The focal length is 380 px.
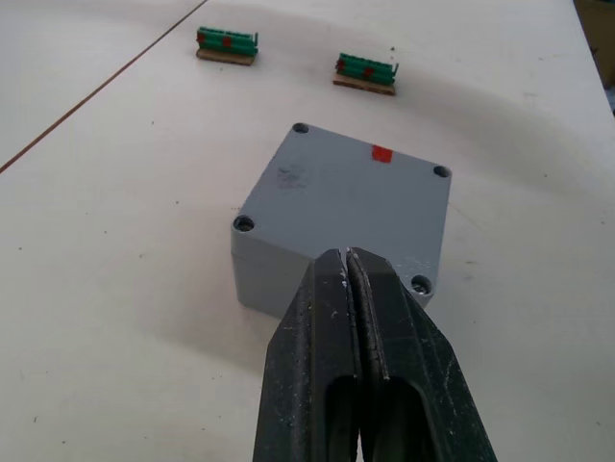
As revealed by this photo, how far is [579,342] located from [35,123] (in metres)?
0.333

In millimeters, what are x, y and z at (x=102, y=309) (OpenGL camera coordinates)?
(-91, -35, -167)

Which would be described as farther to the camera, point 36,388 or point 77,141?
point 77,141

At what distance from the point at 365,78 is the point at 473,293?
19.1 cm

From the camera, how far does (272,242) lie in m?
0.133

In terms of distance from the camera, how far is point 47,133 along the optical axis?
0.230 metres

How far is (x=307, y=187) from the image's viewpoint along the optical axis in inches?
5.94

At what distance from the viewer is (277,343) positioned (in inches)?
2.62

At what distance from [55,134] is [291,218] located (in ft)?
0.599

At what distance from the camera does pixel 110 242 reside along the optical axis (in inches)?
7.43

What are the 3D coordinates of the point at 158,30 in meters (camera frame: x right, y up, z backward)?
(-0.127, 0.170, -0.319)

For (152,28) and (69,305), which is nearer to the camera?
(69,305)

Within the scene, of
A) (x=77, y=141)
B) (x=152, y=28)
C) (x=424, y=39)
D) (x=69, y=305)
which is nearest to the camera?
(x=69, y=305)

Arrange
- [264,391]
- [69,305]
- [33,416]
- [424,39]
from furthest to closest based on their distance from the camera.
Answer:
[424,39]
[69,305]
[33,416]
[264,391]

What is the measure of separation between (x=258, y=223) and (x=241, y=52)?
218 mm

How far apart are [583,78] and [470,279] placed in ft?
1.017

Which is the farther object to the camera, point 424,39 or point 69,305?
point 424,39

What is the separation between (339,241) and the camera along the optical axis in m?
0.136

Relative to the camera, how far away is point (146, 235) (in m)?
0.194

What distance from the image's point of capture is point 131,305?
17.0 cm

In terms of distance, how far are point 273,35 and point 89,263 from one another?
10.12 inches

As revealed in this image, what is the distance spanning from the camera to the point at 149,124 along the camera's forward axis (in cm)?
24.6

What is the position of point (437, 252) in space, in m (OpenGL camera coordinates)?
(0.048, -0.008, -0.139)
